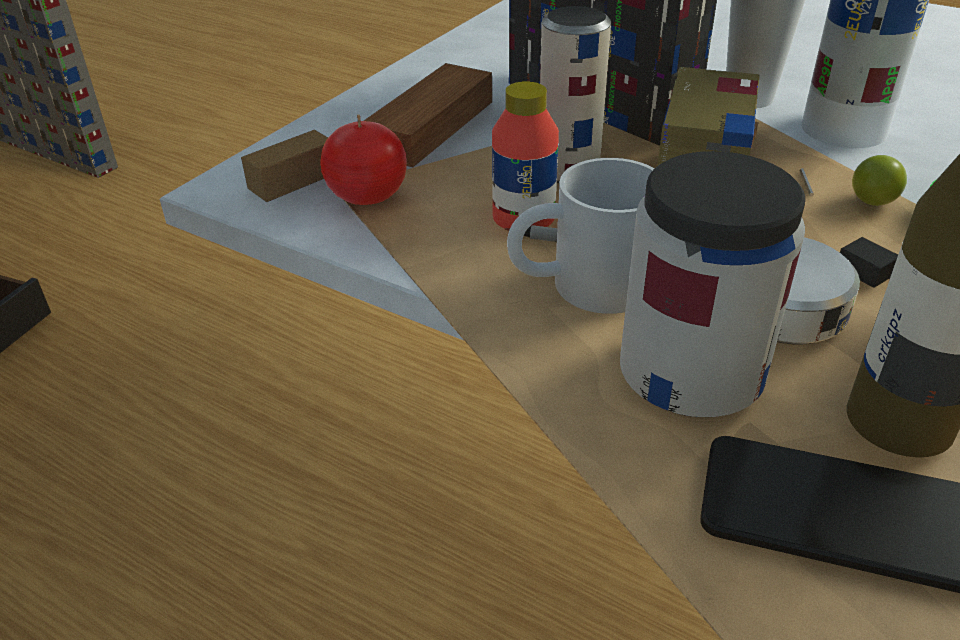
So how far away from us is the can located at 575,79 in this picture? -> 0.665 m
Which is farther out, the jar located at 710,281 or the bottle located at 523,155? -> the bottle
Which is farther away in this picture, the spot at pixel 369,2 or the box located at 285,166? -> the spot at pixel 369,2
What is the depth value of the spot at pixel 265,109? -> 2.270 m
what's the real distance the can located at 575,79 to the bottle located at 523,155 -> 0.085 m
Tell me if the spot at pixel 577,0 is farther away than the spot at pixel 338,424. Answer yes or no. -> no
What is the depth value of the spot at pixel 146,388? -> 1.437 m
